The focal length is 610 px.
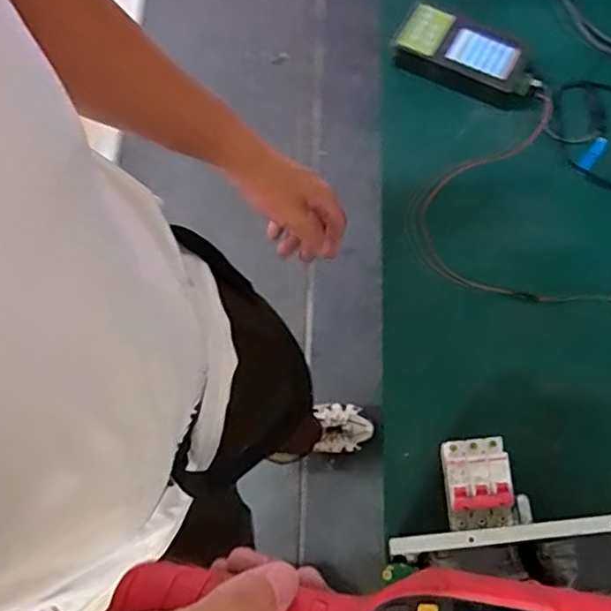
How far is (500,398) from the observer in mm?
577

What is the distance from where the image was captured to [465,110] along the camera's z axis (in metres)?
0.69

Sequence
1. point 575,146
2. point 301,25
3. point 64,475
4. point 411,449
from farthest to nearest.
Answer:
1. point 301,25
2. point 575,146
3. point 411,449
4. point 64,475

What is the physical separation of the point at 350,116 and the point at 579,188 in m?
1.12

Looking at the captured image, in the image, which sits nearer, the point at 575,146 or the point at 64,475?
the point at 64,475

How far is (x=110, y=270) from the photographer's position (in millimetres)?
341

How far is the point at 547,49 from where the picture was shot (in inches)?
27.05

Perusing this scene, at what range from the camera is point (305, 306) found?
4.968ft

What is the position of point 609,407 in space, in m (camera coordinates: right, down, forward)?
(0.297, 0.099, 0.541)

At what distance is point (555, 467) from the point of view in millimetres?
543

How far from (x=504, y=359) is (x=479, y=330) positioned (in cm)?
4.0

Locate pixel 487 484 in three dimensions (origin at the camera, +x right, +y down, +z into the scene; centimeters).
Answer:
(15.7, 15.2, 48.9)

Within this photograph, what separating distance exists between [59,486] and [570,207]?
0.55m

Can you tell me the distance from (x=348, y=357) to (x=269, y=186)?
0.93 metres

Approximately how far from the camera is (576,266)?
0.61 metres

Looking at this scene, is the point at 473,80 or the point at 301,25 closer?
the point at 473,80

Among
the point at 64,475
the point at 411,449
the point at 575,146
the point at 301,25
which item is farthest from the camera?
the point at 301,25

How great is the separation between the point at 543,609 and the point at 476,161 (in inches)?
21.47

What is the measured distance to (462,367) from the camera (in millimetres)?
594

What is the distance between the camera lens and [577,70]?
26.57 inches

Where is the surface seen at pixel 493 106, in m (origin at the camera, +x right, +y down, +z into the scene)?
(0.224, -0.233, 0.687)

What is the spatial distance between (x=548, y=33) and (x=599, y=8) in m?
0.07
